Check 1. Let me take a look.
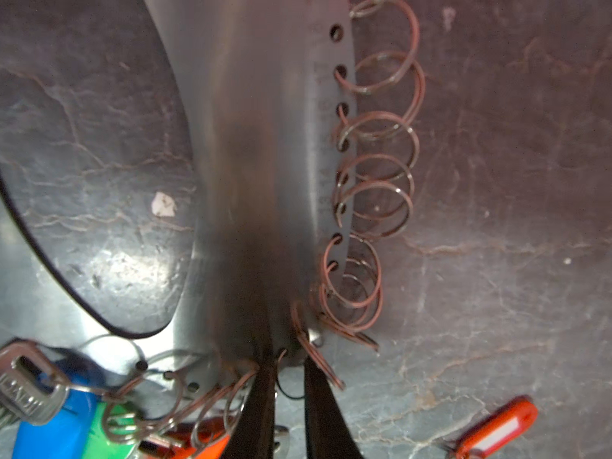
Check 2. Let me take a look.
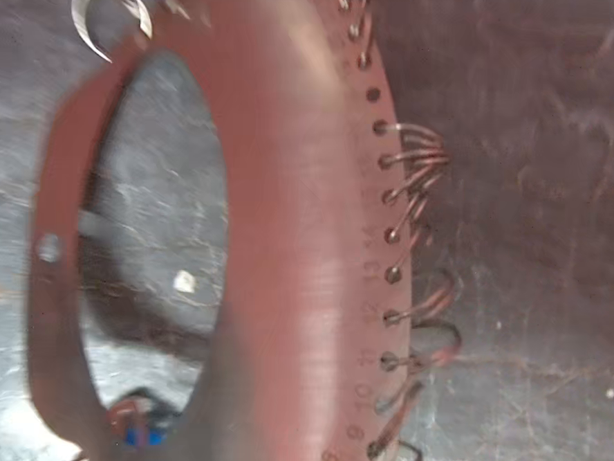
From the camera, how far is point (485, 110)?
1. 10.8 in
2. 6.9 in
2.
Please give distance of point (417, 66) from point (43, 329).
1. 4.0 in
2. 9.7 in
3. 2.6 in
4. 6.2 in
4.
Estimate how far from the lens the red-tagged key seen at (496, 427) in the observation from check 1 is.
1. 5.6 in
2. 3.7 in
1.
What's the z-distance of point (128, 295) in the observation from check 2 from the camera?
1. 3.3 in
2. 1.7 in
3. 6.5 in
3.
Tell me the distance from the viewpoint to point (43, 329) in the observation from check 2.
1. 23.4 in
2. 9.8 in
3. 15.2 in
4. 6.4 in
4.
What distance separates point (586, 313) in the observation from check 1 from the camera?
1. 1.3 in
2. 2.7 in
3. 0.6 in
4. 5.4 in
4.
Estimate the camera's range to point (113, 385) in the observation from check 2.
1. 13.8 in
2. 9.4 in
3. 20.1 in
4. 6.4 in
4.
